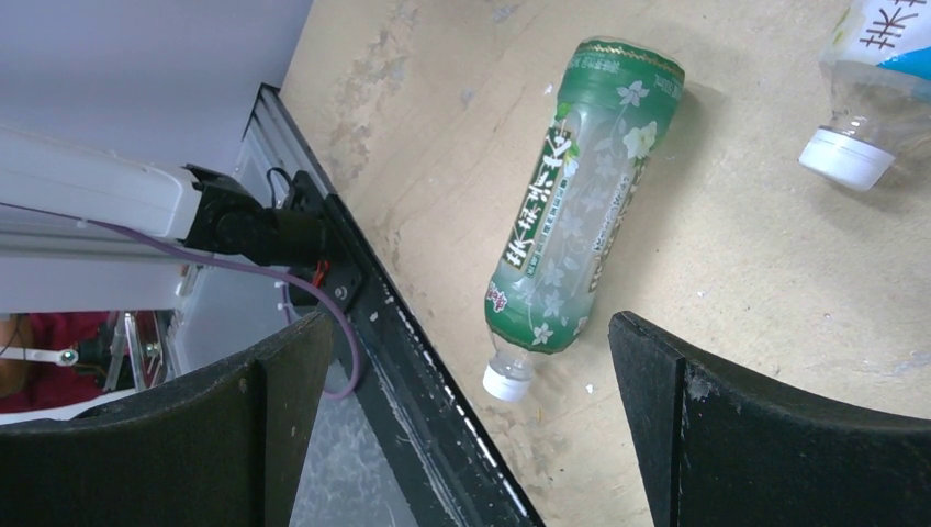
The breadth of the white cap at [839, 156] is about 0.7in.
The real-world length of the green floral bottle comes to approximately 8.5in.
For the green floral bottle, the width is 2.2in.
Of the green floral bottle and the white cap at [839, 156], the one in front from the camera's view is the white cap.
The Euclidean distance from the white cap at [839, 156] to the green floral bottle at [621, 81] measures 4.0in.
